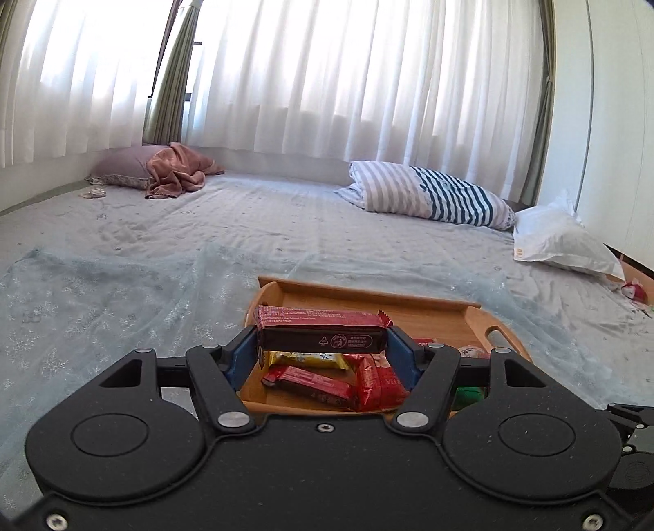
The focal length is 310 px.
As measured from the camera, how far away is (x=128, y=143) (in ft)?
3.679

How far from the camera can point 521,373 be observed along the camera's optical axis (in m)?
0.077

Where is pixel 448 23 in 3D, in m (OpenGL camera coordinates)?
(0.753, 1.438, -1.352)

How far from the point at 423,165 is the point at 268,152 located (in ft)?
2.935

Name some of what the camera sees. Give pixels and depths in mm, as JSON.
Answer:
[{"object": "dark red chocolate bar", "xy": [321, 332], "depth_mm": 141}]

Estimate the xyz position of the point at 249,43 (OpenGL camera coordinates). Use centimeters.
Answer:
(-42.3, 119.7, -136.0)

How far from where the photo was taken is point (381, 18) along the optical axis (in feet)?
4.412

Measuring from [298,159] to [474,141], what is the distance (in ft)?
3.529

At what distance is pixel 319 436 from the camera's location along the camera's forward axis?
0.183 ft

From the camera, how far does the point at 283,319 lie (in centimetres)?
14.2

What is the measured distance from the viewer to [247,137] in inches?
62.69

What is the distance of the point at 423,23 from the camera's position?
134.8cm

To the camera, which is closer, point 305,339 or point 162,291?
point 305,339

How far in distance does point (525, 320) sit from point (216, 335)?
0.496 metres

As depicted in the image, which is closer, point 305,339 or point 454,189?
point 305,339

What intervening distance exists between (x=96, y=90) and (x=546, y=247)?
70.58 inches

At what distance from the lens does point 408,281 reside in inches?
22.99

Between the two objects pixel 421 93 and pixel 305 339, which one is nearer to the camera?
pixel 305 339
